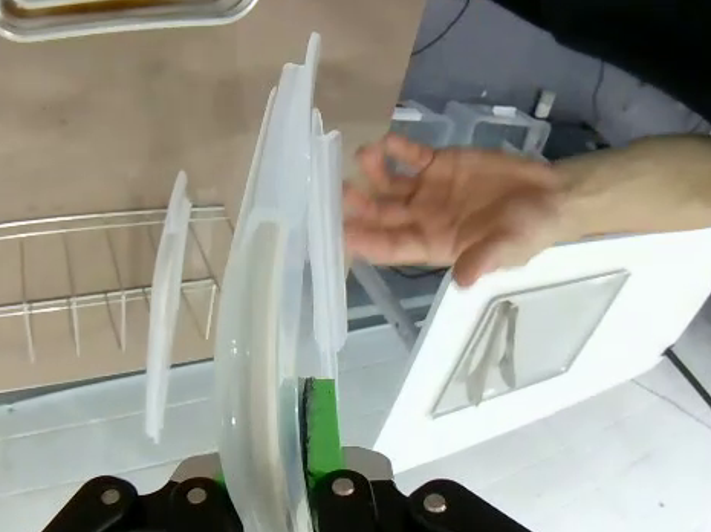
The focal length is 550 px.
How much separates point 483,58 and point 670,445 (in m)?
1.628

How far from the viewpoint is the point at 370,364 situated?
6.659 ft

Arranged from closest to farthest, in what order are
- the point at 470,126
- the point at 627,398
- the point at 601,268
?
1. the point at 601,268
2. the point at 470,126
3. the point at 627,398

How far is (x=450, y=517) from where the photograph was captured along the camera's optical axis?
0.096m

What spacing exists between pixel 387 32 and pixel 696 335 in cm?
278.8

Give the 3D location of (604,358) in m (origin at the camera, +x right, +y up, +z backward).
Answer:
(0.621, -0.219, -1.278)

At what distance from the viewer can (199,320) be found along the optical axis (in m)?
0.582

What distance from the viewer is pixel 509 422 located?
4.063 ft

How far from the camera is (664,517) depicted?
1.641m

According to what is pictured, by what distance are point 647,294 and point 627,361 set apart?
1.039 feet

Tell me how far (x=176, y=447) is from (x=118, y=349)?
1.154 m

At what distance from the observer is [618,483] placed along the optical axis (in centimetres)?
173.3

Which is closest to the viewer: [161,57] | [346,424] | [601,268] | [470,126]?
[161,57]

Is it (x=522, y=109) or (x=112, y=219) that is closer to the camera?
(x=112, y=219)

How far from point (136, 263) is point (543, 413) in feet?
3.662

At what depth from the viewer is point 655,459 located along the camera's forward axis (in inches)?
72.63

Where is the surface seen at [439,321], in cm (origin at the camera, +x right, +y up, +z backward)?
(12.3, -8.0, -80.8)

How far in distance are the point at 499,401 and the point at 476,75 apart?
3.373 ft

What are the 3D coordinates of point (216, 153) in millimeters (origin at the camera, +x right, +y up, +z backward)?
(-120, 99, -471)

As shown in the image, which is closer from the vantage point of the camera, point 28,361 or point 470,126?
point 28,361

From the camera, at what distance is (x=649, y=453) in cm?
186.8

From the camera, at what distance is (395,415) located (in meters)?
0.929

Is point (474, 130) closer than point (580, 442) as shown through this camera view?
Yes
